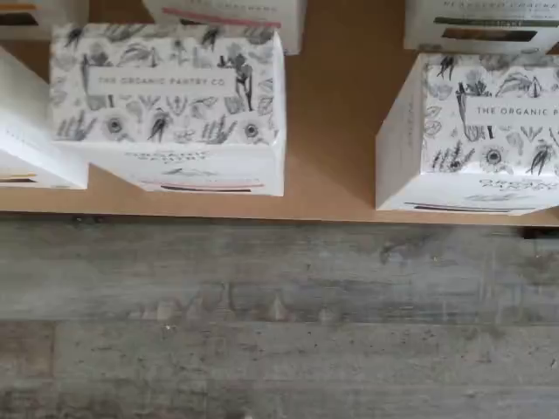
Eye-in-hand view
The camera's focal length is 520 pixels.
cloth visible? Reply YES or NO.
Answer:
NO
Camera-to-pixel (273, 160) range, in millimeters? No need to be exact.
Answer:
309 mm
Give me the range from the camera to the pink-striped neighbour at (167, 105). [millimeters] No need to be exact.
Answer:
274 mm
